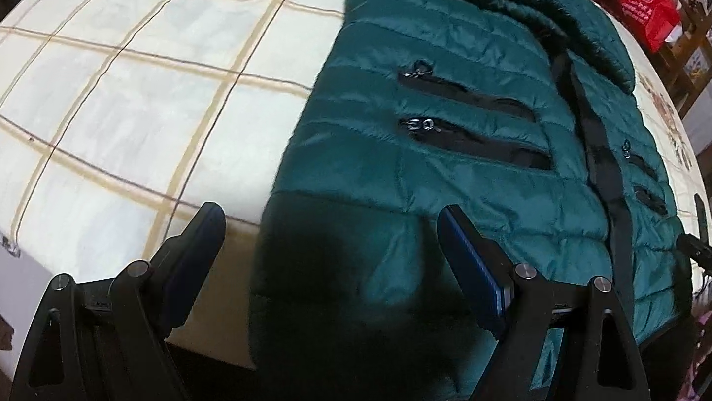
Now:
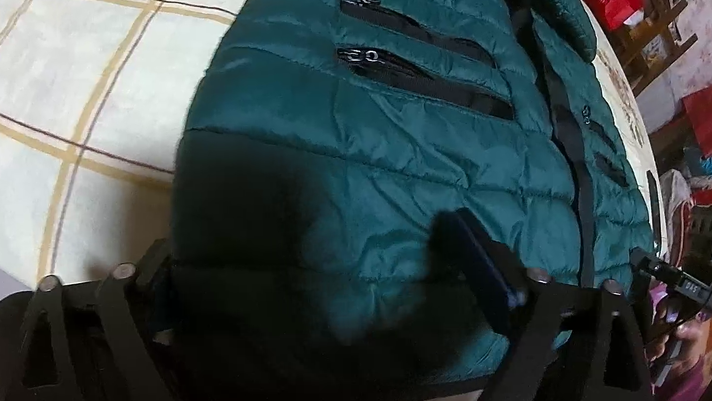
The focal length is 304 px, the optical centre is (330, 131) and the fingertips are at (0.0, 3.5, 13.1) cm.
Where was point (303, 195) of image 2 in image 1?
[370, 245]
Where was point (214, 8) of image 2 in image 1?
[286, 81]
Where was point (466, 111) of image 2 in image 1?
[508, 167]
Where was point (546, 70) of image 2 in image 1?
[583, 115]
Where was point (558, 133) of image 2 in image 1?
[593, 177]
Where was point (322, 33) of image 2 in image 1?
[385, 106]
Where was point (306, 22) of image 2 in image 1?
[371, 97]
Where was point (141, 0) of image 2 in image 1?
[219, 72]
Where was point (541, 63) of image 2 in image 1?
[579, 109]
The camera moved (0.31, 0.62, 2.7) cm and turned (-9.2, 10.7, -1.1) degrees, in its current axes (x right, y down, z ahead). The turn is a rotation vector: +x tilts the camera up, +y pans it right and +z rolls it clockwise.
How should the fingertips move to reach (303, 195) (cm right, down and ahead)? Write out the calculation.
Same point in image 1: (370, 245)
Lens distortion: too large to triangulate
Estimated depth ≈ 9.8 cm
Right of the camera = (x - centre x) · depth / focal length = (303 - 330) · 9.8 / 304 = -0.9 cm
Down from the camera = (y - centre y) · depth / focal length = (195 - 131) · 9.8 / 304 = 2.1 cm
Offset = (right, down, depth) - fingertips = (-0.9, 2.1, 9.8) - (0.0, 3.5, 13.1) = (-0.9, -1.4, -3.3) cm
Between the fingers? no
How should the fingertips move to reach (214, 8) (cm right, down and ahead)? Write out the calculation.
Same point in image 1: (286, 81)
Lens distortion: too large to triangulate
Estimated depth ≈ 15.7 cm
Right of the camera ≈ -6.8 cm
Down from the camera ≈ -7.2 cm
Offset = (right, down, depth) - fingertips = (-6.8, -7.2, 15.7) - (0.0, 3.5, 13.1) = (-6.8, -10.7, 2.6) cm
Between the fingers? no
